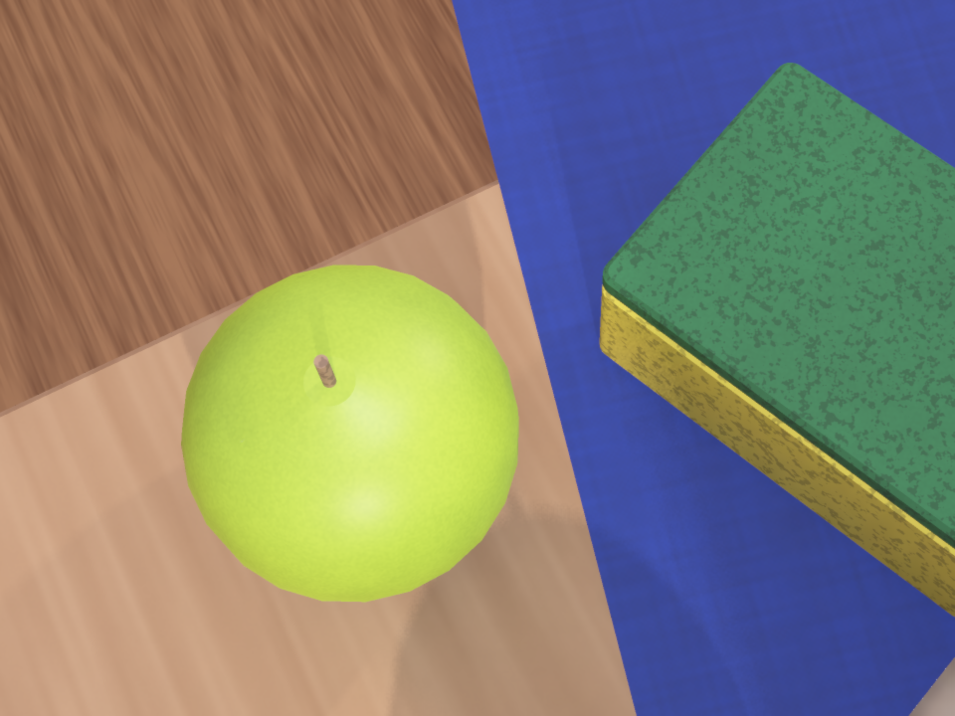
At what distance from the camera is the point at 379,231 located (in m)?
1.27

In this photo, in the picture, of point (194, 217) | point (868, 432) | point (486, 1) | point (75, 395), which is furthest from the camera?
point (194, 217)

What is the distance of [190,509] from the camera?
0.33 metres

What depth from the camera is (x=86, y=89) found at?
1.33m

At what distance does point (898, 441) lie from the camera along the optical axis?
285 mm

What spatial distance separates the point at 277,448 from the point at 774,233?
0.10 metres

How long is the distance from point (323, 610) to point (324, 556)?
0.151ft

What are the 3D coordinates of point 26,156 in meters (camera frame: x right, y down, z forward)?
(-0.377, -0.168, 1.312)

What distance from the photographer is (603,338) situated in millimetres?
328

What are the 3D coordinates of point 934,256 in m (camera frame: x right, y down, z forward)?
(0.086, -0.019, 0.297)

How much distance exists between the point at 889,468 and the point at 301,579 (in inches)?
4.26

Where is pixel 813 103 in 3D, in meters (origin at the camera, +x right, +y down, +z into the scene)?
(0.066, -0.050, 0.310)

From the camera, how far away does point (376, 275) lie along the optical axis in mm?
293

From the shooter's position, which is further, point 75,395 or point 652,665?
point 75,395

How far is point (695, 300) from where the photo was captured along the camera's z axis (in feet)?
0.97

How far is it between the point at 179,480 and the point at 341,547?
0.225 ft

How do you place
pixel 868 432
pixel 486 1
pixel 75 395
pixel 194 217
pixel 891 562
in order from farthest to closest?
pixel 194 217
pixel 486 1
pixel 75 395
pixel 891 562
pixel 868 432

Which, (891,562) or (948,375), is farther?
(891,562)

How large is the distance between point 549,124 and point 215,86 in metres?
1.01

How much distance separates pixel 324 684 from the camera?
1.038 feet

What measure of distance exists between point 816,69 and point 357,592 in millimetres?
163

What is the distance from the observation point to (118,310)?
4.130 ft

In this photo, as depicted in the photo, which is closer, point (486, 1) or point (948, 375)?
point (948, 375)
